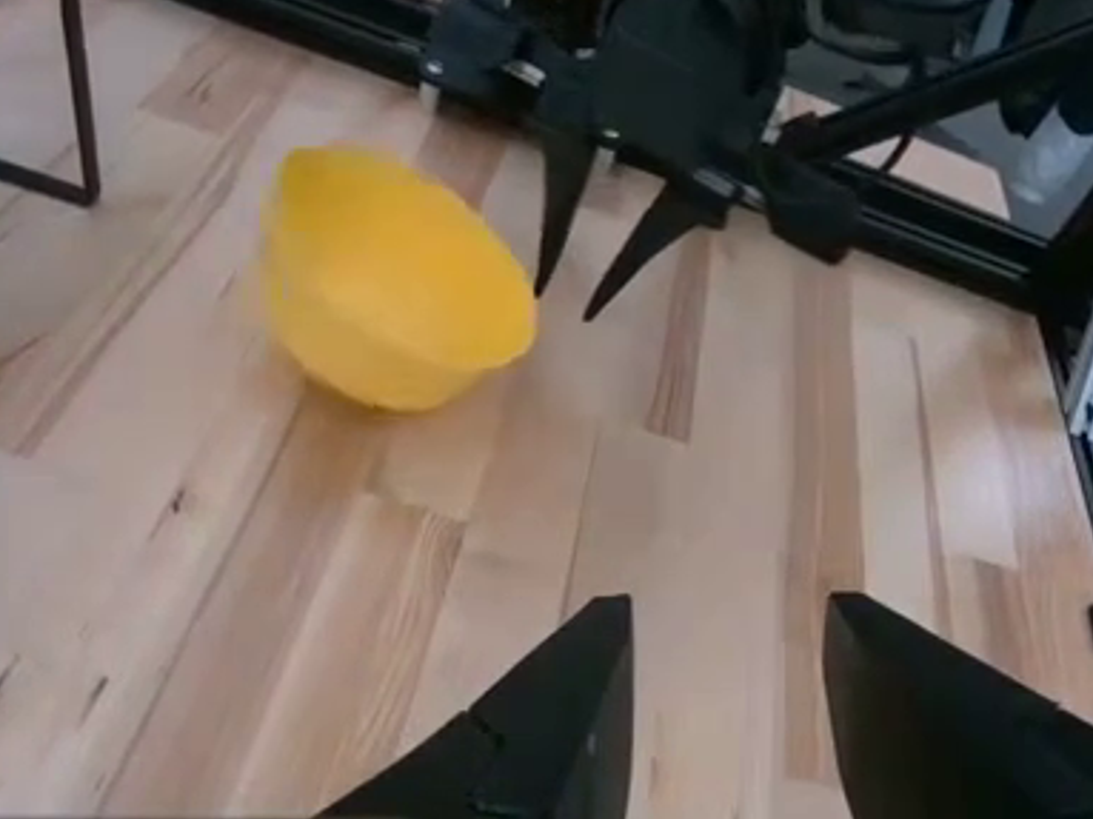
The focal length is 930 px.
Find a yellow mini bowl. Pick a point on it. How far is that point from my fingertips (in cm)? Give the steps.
Where the fingertips would meet: at (739, 641), depth ≈ 11.0 cm
Yellow mini bowl: at (398, 281), depth ≈ 42.8 cm
Ahead = object depth - fingertip depth = 42.8 - 11.0 = 31.8 cm
Right of the fingertips ≈ -12.9 cm
Down from the fingertips ≈ -11.1 cm
Straight-line distance = √(ahead² + right² + down²) = √(31.8² + (-12.9)² + (-11.1)²) = 36.1 cm
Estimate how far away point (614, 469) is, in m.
0.415
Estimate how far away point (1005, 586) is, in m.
0.449
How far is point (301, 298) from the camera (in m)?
0.351
